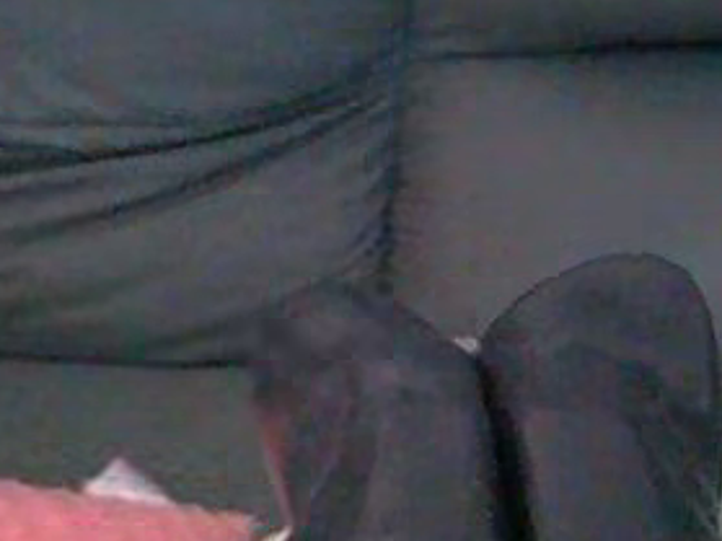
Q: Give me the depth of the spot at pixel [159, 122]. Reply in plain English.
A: The depth is 711 millimeters.
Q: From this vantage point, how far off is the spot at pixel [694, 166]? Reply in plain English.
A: I'd say 701 millimeters.
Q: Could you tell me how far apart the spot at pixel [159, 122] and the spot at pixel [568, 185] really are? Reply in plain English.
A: 278 millimeters or so.
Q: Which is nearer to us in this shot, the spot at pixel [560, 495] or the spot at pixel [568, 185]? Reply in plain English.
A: the spot at pixel [560, 495]
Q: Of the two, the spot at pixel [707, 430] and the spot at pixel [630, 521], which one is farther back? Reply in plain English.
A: The farther one is the spot at pixel [707, 430].
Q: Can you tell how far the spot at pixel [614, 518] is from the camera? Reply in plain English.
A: About 64 millimeters.
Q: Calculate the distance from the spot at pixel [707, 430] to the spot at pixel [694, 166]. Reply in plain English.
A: Straight line: 651 millimeters.
